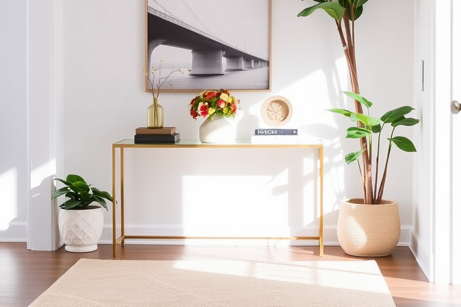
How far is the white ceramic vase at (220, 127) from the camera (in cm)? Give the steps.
Edge pixels: (199, 130), (236, 130)
Actual span ~ 24.2 cm
Span in the image = 236 - 199 = 37 px
Focal length ~ 800 px
Distance = focal length * actual span / span in the image = 800 * 24.2 / 37 = 523.2 cm
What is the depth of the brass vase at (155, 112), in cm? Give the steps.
Edge pixels: (155, 96), (155, 128)
Actual span ~ 20.5 cm
Span in the image = 128 - 96 = 32 px
Distance = focal length * actual span / span in the image = 800 * 20.5 / 32 = 512.5 cm
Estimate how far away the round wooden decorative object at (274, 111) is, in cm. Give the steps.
Edge pixels: (260, 111), (292, 111)
Actual span ~ 21.0 cm
Span in the image = 292 - 260 = 32 px
Distance = focal length * actual span / span in the image = 800 * 21.0 / 32 = 525.0 cm
